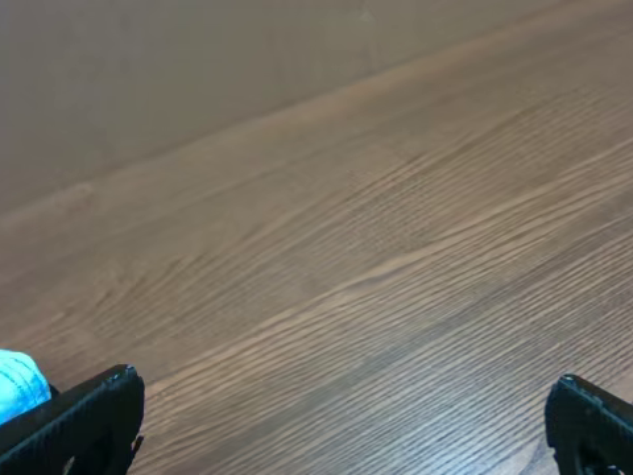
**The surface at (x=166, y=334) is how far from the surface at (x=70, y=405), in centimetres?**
27.1 cm

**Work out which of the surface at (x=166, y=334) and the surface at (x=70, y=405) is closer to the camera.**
the surface at (x=70, y=405)

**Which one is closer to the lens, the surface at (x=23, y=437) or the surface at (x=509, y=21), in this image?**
the surface at (x=23, y=437)

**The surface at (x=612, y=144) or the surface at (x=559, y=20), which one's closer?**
the surface at (x=612, y=144)

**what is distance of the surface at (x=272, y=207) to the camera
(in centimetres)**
43.6 cm

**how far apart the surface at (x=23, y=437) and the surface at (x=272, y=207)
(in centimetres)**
37.5 cm

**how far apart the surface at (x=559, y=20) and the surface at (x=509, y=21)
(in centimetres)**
8.0 cm

